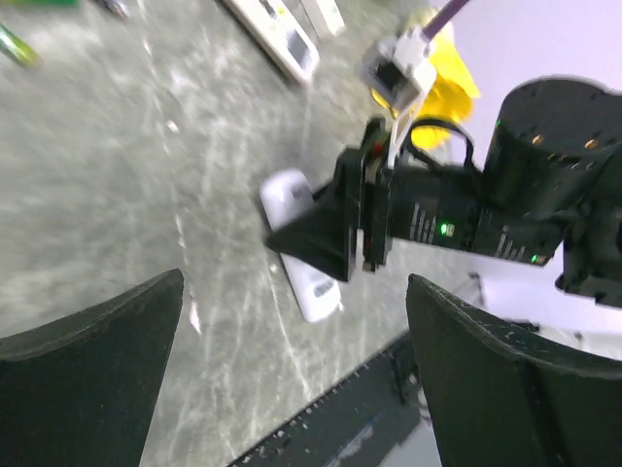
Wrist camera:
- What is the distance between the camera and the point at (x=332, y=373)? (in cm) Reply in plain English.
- The camera is separated from the point at (x=332, y=373) by 38.9 centimetres.
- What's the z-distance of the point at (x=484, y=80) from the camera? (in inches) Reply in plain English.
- The z-distance from the camera to the point at (x=484, y=80) is 28.0 inches.
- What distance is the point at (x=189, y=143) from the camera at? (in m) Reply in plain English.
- The camera is separated from the point at (x=189, y=143) by 0.285 metres.
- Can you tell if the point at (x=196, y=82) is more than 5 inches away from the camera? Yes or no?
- Yes.
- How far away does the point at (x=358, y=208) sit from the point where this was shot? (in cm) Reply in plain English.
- The point at (x=358, y=208) has a depth from the camera of 25.3 centimetres.
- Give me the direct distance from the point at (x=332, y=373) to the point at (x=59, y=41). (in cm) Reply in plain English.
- From the point at (x=332, y=373) to the point at (x=59, y=41) it is 35.0 centimetres.
